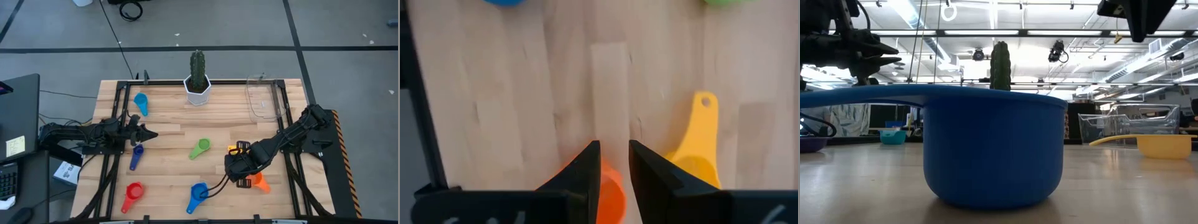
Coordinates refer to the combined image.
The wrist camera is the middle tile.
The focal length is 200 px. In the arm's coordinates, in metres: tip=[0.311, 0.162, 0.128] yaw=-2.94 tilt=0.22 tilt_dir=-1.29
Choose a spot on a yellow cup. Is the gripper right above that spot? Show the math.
Yellow cup: pixel (697, 155)
Where the gripper would land: (607, 112)
Gap right in the image ≈ 0.101 m
Gap up in the image ≈ -0.044 m
Image right, in the arm's axes = (cos(yaw), sin(yaw)) = (cos(-2.94), sin(-2.94)) = (-0.980, -0.200)
Image up, in the arm's axes = (-sin(yaw), cos(yaw)) = (0.200, -0.980)
Move = gap right × image right + gap up × image up = 0.101 × (-0.980, -0.200) + (-0.044) × (0.200, -0.980) = (-0.108, 0.023) m
Target = tip + move = (0.311, 0.162) + (-0.108, 0.023) = (0.203, 0.185) m
Distance to move = √((-0.108)² + 0.023²) = 0.110 m
Lined up (within 0.02 m)? 0.110 ≥ 0.02, so no
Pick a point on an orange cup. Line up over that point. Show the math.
Orange cup: pixel (610, 193)
Where the gripper would land: (607, 112)
Gap right in the image ≈ 0.005 m
Gap up in the image ≈ -0.095 m
Image right, in the arm's axes = (cos(yaw), sin(yaw)) = (cos(-2.94), sin(-2.94)) = (-0.980, -0.200)
Image up, in the arm's axes = (-sin(yaw), cos(yaw)) = (0.200, -0.980)
Move = gap right × image right + gap up × image up = 0.005 × (-0.980, -0.200) + (-0.095) × (0.200, -0.980) = (-0.024, 0.092) m
Target = tip + move = (0.311, 0.162) + (-0.024, 0.092) = (0.287, 0.254) m
Distance to move = √((-0.024)² + 0.092²) = 0.095 m
Lined up before moving (within 0.02 m)? 0.095 ≥ 0.02, so no
